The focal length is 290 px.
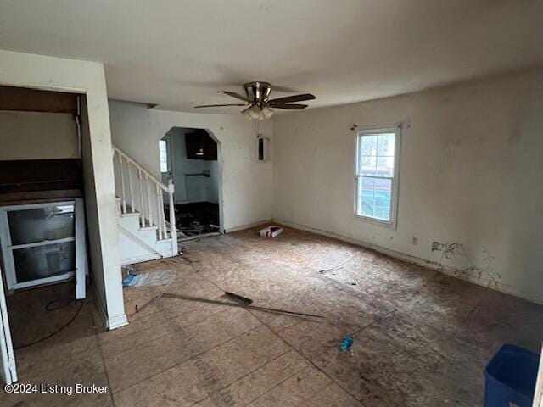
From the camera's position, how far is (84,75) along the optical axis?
2.46 metres

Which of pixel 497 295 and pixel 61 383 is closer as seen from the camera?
pixel 61 383

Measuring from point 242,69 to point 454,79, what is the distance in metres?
2.38

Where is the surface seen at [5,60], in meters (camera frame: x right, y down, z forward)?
(-1.98, -1.07, 2.18)

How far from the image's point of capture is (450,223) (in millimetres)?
3869

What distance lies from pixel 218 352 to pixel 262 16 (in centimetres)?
250

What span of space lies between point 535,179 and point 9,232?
19.5 feet

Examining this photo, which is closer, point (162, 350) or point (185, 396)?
point (185, 396)

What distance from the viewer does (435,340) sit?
8.52ft

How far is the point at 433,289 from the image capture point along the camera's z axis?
3.55m

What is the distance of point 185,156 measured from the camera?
8.96 m

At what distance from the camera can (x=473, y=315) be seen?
118 inches

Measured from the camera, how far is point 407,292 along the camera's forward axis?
349 centimetres

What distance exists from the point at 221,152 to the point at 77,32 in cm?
415

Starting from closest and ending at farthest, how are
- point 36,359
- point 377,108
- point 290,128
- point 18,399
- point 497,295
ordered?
point 18,399 < point 36,359 < point 497,295 < point 377,108 < point 290,128

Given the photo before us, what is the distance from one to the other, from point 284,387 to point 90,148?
2.58 m

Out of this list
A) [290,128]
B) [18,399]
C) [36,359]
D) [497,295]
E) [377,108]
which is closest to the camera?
[18,399]

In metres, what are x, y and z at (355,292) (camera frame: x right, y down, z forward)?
(1.00, 1.06, 3.49)

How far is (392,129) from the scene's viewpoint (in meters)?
4.41

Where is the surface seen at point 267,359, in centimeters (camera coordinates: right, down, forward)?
(-3, 127, 238)

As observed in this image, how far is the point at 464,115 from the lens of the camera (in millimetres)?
3617

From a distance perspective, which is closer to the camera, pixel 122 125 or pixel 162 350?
pixel 162 350

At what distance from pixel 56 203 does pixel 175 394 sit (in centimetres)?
294
